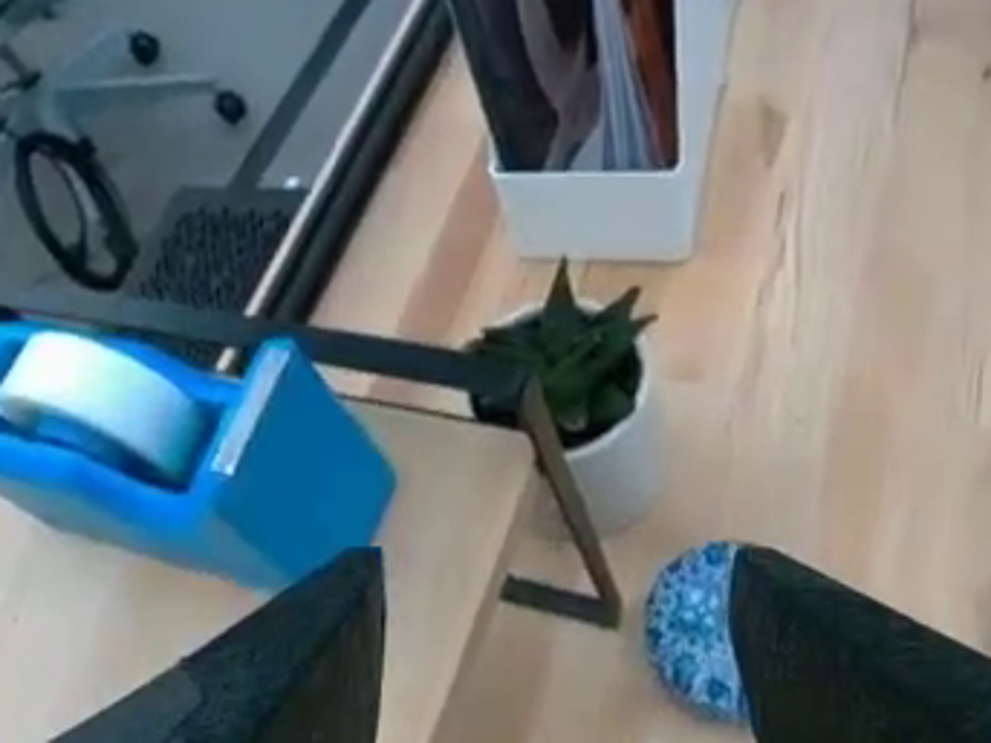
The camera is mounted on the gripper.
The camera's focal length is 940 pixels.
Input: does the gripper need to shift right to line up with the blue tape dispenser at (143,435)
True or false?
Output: False
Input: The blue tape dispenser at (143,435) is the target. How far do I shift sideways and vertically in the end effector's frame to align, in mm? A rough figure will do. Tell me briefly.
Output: Move 96 mm to the left and 27 mm down.
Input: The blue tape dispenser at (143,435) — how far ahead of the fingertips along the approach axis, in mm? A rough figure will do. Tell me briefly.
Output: Roughly 125 mm ahead of the tips.
